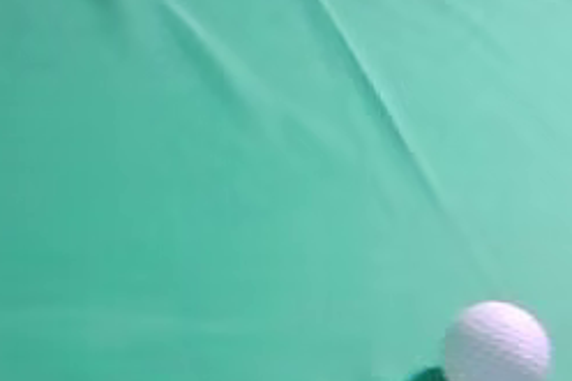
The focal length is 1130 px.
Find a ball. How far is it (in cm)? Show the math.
Pixel: (497, 349)
Endpoints: (443, 353), (550, 353)
Apparent span = 550 - 443 = 107 px
True span ≈ 3.8 cm
Depth = focal length * true span / apparent span = 1130 * 3.8 / 107 = 40.1 cm
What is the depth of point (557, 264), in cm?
53.4
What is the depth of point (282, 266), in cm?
48.8
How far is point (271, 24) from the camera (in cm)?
65.4
